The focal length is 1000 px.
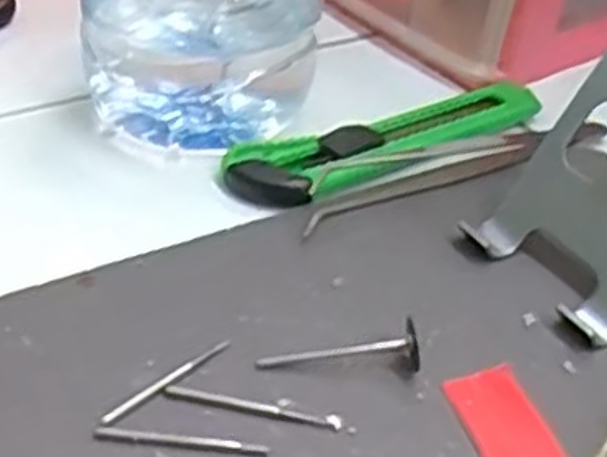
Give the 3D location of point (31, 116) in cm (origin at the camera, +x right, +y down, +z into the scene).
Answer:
(-9.9, -4.1, 36.3)

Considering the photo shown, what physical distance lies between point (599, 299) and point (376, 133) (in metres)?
0.102

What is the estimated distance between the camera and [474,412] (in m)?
0.267

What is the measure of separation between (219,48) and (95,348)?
0.479ft

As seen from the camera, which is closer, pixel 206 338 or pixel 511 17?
pixel 206 338

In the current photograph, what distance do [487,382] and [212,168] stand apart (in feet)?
0.408

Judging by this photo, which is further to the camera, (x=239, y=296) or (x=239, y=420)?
(x=239, y=296)

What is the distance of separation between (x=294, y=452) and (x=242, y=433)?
14mm

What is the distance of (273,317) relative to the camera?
28.4 cm

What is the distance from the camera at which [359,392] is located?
0.879ft

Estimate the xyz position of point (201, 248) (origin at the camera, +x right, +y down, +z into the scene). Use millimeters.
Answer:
(-32, 6, 310)

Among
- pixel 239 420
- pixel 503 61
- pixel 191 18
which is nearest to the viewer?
pixel 239 420

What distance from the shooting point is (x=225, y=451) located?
0.247 m

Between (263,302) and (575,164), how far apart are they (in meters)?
0.108

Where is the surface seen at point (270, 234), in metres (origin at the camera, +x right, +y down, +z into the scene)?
(-0.011, 0.002, 0.316)

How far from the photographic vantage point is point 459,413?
0.266m

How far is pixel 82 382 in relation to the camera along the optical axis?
25.4 centimetres

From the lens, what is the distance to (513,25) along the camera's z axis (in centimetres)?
39.9

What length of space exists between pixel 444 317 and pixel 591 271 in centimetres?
4.8

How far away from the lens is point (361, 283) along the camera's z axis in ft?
0.996

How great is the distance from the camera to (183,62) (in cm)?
37.0

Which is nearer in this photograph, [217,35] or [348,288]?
[348,288]

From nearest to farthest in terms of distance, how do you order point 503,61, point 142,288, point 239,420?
point 239,420 < point 142,288 < point 503,61
